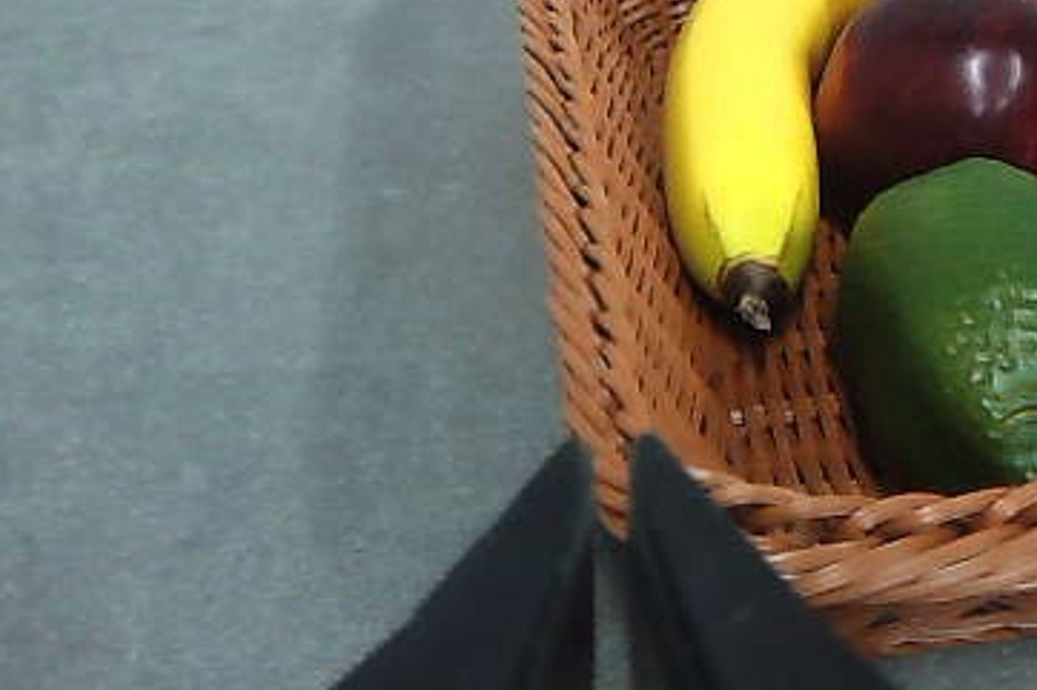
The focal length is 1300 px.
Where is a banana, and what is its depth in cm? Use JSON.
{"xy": [751, 47], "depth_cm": 34.0}
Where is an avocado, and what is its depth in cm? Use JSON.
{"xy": [1001, 356], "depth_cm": 22.7}
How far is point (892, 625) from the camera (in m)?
0.23
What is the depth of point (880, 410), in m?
0.25
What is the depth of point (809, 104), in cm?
33.3
